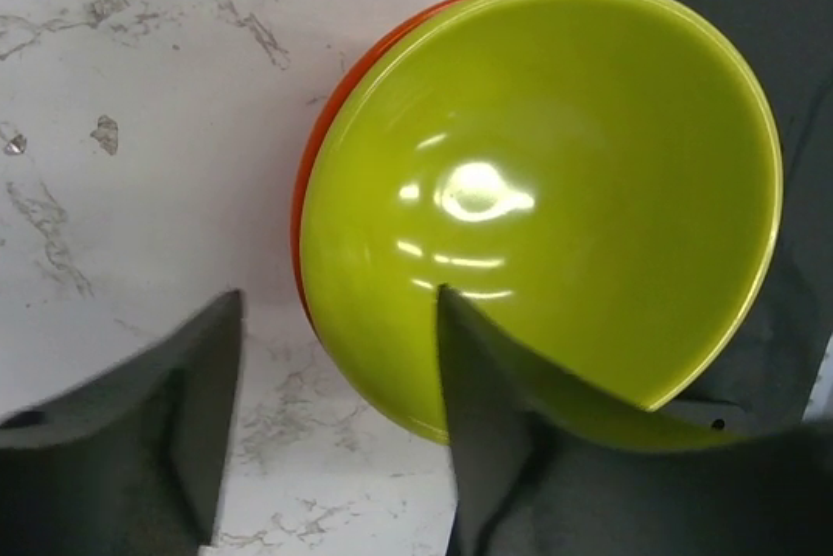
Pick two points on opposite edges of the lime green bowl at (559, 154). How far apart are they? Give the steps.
True size: about 10.8 cm
Opposite edges: (301, 238), (780, 166)
Size in the image = sqrt((780 - 301)^2 + (238 - 166)^2) = 484 px
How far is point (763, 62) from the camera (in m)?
0.22
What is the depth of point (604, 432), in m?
0.06
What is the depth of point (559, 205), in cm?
16.9
